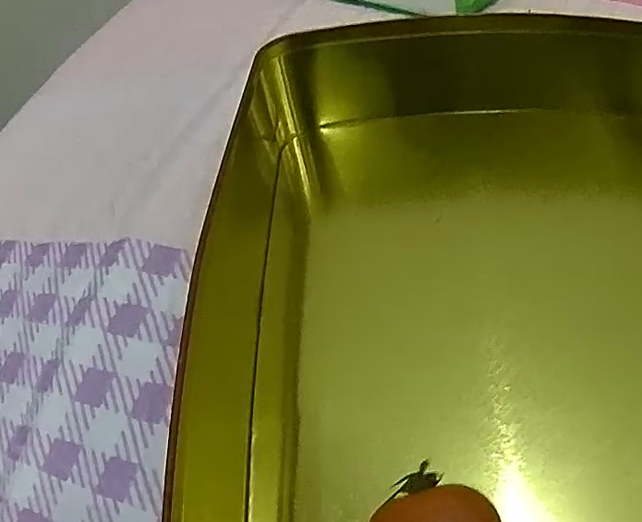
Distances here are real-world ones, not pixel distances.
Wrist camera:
<question>Now find how far the point at column 371, row 38 is from the point at column 453, row 231. Round it.</question>
<answer>3 inches.</answer>
<question>Are the camera and the point at column 613, row 156 less than 6 inches apart? (yes/no)</question>
<answer>No.</answer>
<question>Which object has the greater depth, the point at column 309, row 117 or the point at column 640, row 402?</question>
<answer>The point at column 309, row 117.</answer>
